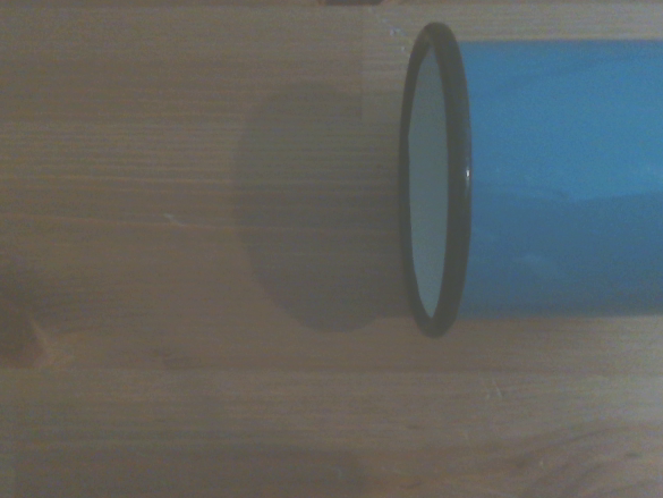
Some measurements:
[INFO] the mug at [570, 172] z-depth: 0.162 metres.
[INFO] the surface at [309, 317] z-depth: 0.245 metres.
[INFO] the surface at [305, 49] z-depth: 0.264 metres.
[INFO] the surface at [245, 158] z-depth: 0.258 metres.
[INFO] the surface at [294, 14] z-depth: 0.267 metres.
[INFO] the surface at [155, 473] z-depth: 0.238 metres.
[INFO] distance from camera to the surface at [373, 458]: 0.236 metres.
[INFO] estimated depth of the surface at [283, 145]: 0.258 metres.
